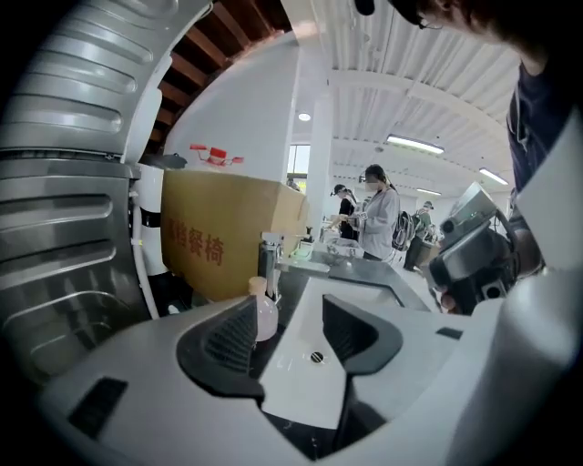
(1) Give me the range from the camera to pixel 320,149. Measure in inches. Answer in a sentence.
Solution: From the lens, pixel 320,149 is about 63.2 in away.
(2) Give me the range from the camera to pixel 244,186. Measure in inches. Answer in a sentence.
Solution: From the lens, pixel 244,186 is about 13.3 in away.
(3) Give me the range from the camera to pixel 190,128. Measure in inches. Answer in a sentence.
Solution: From the lens, pixel 190,128 is about 43.3 in away.
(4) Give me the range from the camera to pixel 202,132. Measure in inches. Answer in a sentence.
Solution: From the lens, pixel 202,132 is about 41.4 in away.
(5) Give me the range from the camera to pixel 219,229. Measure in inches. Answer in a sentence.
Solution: From the lens, pixel 219,229 is about 14.6 in away.
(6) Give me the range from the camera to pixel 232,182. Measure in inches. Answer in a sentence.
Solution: From the lens, pixel 232,182 is about 13.5 in away.
